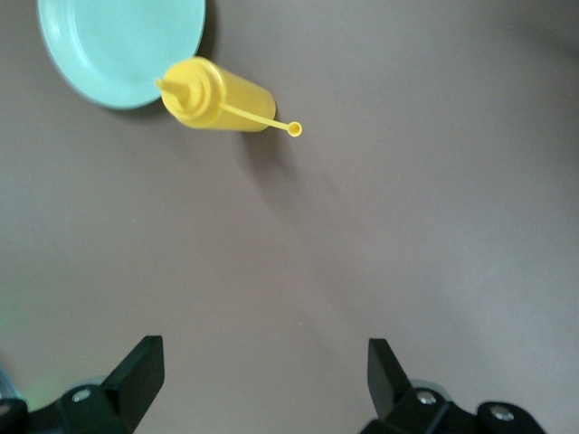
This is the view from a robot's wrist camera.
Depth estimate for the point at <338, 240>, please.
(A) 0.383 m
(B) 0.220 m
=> A
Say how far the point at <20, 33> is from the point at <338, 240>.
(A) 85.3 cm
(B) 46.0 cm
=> B
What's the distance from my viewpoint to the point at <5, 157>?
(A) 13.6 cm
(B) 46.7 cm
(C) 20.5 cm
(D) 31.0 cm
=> B
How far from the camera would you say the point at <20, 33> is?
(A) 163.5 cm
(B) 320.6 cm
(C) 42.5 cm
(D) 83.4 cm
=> C
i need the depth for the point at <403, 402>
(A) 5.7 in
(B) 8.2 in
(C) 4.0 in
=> C
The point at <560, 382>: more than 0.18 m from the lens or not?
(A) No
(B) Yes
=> B
